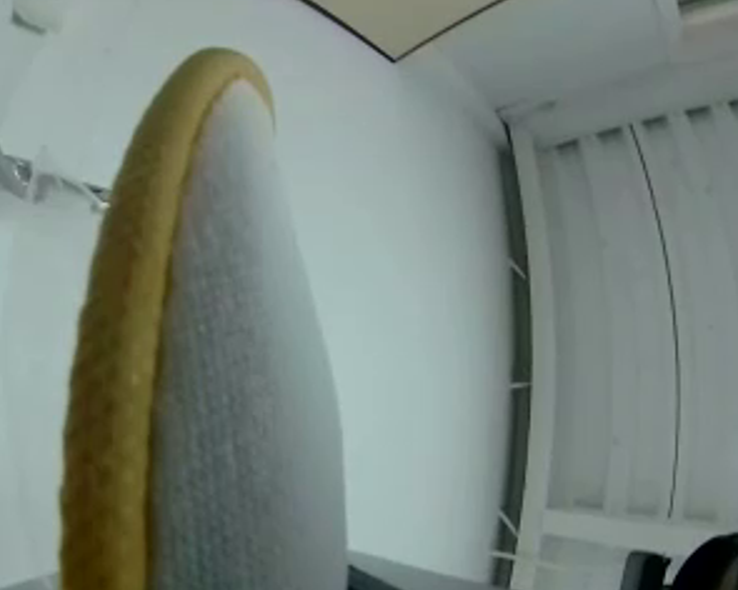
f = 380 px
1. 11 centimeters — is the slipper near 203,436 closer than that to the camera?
Yes.
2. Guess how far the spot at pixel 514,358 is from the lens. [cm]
174 centimeters.
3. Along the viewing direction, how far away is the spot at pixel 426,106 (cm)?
143 centimeters.
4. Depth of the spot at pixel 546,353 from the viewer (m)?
1.66 meters.
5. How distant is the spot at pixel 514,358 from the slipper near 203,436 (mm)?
1838 millimeters.
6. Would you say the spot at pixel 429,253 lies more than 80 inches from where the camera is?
No.
